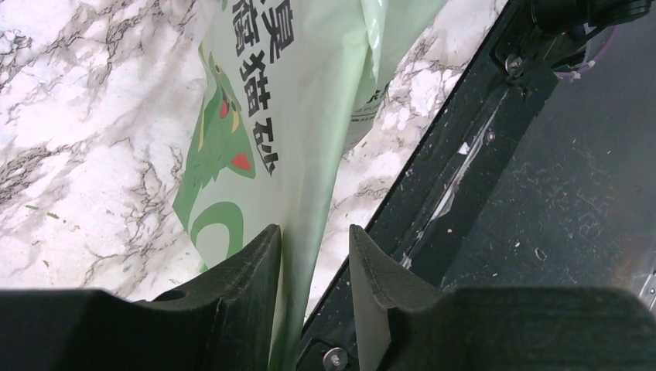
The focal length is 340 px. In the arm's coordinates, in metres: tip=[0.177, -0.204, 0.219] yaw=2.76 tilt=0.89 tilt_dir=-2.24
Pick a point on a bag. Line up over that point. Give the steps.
Bag: pixel (302, 57)
Going straight down, the gripper lands at: (314, 231)
Offset right in the image ≈ -0.009 m
Offset up in the image ≈ 0.072 m
Image right, in the arm's axes = (cos(yaw), sin(yaw)) = (cos(2.76), sin(2.76)) = (-0.928, 0.372)
Image up, in the arm's axes = (-sin(yaw), cos(yaw)) = (-0.372, -0.928)
Move = offset right × image right + offset up × image up = -0.009 × (-0.928, 0.372) + 0.072 × (-0.372, -0.928) = (-0.018, -0.070) m
New position = tip + move = (0.177, -0.204) + (-0.018, -0.070) = (0.159, -0.274) m
Length of the move = √((-0.018)² + (-0.070)²) = 0.072 m
Lined up already (within 0.02 m)? 0.072 ≥ 0.02, so no
